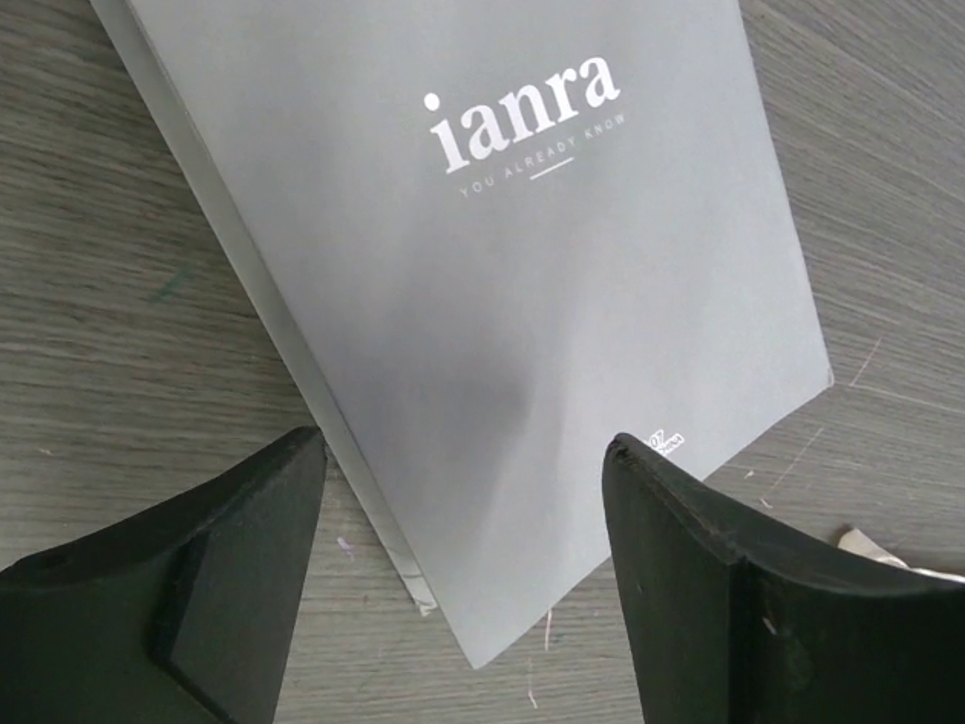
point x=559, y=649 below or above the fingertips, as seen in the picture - Below.
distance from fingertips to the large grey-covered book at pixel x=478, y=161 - 66 millimeters.
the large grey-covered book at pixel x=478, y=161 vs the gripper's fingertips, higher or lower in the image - Higher.
